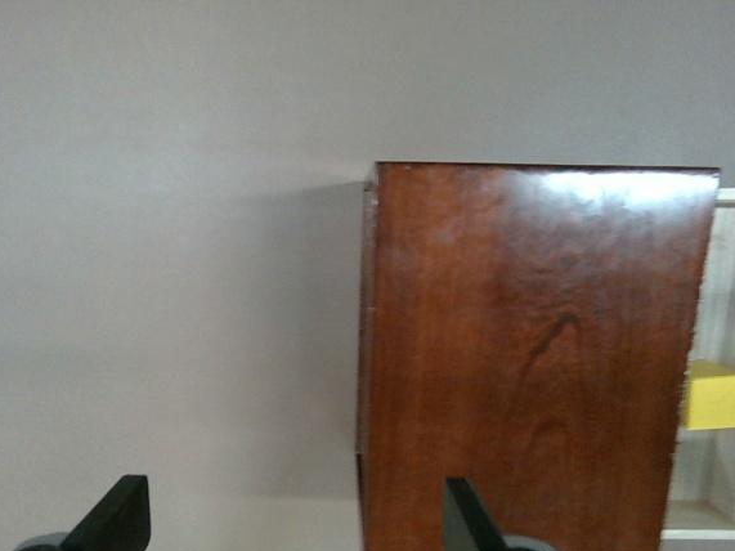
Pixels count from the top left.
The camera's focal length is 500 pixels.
Operator: If the gripper moves 63 centimeters in the direction it points, is it still short of the yellow block seen at (711,393), or not?
Robot: no
Operator: Quick one: lateral offset from the jaws to the yellow block seen at (711,393)?
Robot: right: 34.9 centimeters
